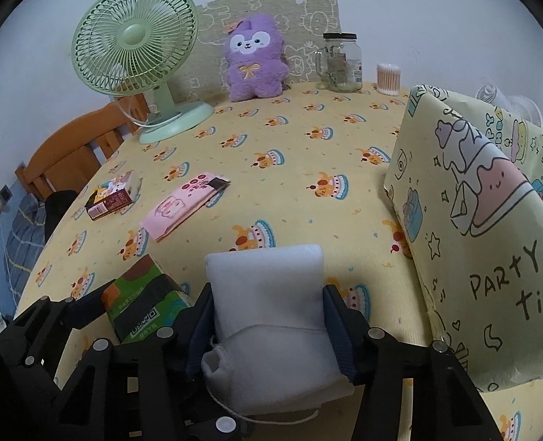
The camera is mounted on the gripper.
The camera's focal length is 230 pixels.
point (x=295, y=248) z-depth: 12.3 centimetres
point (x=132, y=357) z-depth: 5.9 centimetres
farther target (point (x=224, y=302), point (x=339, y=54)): Point (x=339, y=54)
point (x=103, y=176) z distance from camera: 33.3 centimetres
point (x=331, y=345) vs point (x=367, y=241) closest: Point (x=331, y=345)
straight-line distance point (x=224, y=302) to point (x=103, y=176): 39.3 centimetres
